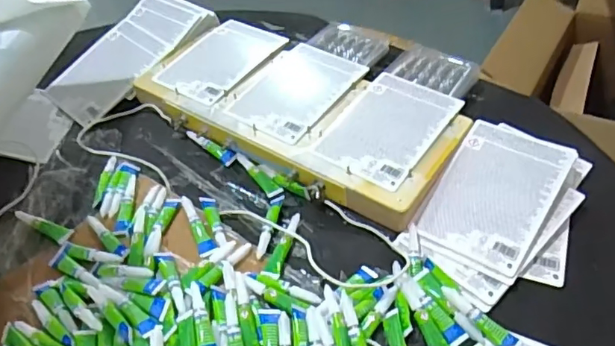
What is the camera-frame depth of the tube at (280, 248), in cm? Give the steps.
Edge pixels: (296, 212), (272, 273)
Physical size parallel to the image plane ≈ 6.9 cm
Size in pixels = √((296 - 272)² + (273 - 212)²) = 66 px
Focal length ≈ 540 px
Distance = focal length × physical size / size in pixels = 540 × 6.9 / 66 = 56.5 cm
